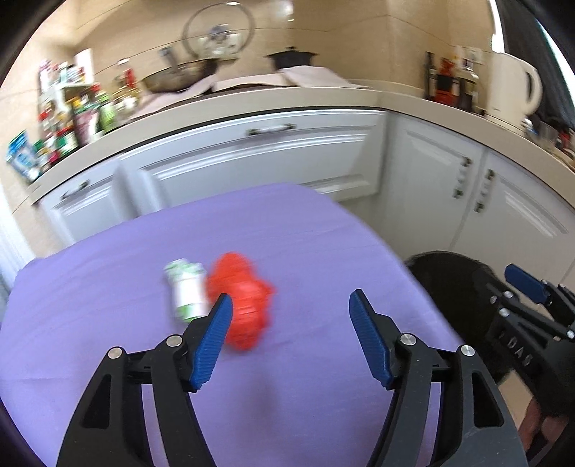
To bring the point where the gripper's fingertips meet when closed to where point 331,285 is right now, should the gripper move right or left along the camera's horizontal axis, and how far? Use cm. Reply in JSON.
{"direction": "right", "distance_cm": 4.1}

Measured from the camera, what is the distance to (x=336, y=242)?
25.7 cm

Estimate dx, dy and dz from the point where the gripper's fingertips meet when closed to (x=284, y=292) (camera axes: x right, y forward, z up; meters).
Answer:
(-0.005, 0.077, -0.014)

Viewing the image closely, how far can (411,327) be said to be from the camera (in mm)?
164

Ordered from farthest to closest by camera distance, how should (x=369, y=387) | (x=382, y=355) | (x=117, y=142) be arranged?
(x=117, y=142), (x=369, y=387), (x=382, y=355)

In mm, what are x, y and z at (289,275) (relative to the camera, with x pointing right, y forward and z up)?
(-1, 223, -35)

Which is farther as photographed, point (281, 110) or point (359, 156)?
point (359, 156)

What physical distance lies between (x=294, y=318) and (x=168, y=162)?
18.55 inches

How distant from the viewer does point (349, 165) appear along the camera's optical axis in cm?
64.4

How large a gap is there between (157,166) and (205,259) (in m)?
0.36

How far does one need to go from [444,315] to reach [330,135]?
1.750ft

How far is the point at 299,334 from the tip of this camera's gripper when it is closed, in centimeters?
6.1

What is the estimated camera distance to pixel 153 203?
489mm

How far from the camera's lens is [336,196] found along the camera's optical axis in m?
0.70

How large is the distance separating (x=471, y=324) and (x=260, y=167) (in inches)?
24.19

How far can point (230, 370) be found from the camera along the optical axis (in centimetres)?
14.9

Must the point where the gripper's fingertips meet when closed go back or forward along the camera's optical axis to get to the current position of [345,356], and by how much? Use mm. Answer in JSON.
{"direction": "forward", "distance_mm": 23}

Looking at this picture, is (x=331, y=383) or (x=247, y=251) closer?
(x=331, y=383)

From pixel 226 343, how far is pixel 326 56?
4.296 feet

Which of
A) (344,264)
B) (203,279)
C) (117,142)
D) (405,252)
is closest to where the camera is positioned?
(203,279)

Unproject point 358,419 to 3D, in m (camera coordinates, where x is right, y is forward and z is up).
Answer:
(0.048, 0.112, -0.127)

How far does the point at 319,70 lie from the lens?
0.64 meters

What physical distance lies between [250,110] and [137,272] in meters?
0.45

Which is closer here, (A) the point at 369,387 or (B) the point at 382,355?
(B) the point at 382,355

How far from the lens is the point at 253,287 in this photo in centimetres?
17.0

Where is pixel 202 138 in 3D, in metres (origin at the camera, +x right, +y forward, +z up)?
(-0.206, 0.444, 0.240)

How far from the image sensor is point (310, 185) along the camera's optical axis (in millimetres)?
642
